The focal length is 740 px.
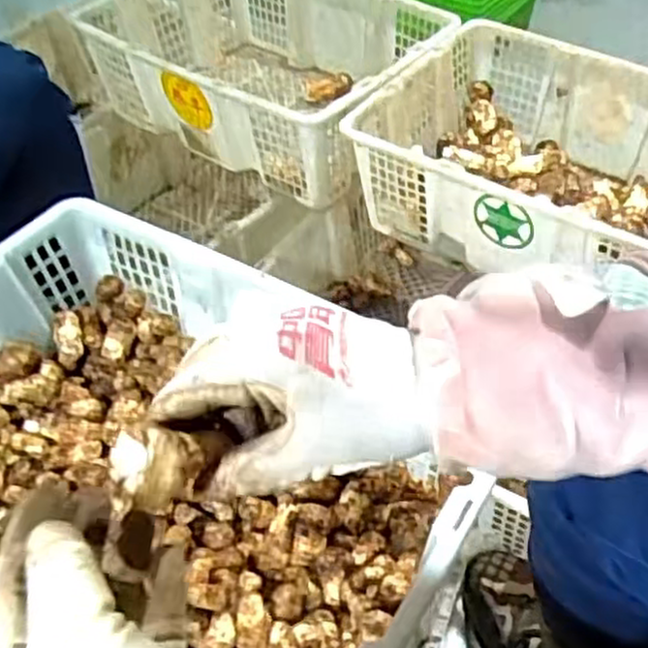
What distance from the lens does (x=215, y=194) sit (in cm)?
143.6

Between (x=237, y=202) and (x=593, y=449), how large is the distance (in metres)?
1.123

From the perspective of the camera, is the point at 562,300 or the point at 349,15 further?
the point at 349,15

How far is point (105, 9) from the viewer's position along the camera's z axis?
4.031ft

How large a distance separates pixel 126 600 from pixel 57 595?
0.070 m

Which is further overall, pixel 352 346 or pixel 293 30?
pixel 293 30

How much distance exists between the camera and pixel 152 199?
1.426m

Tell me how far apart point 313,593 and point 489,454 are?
12.54 inches

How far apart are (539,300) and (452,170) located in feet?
1.830

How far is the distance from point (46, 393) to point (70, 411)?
2.6cm

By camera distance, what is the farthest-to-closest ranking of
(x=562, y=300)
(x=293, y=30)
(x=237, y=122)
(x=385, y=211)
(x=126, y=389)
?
1. (x=293, y=30)
2. (x=237, y=122)
3. (x=385, y=211)
4. (x=126, y=389)
5. (x=562, y=300)

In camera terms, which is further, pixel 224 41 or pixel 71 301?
pixel 224 41

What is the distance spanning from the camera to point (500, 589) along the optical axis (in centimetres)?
77.4

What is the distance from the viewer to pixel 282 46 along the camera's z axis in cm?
141.6

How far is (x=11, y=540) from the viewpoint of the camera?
32.6 centimetres

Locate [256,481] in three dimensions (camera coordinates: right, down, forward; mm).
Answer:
(-30, 73, 348)

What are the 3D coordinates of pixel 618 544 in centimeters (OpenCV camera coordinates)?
(17.4, 13.0, 41.4)

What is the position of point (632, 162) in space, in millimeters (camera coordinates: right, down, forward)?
(466, -245, 1067)

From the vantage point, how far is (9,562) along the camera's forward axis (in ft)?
1.046

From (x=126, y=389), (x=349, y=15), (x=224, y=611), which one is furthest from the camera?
(x=349, y=15)

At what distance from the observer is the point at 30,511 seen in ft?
1.104

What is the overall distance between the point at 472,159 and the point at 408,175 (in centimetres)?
19.1

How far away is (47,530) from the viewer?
303 mm
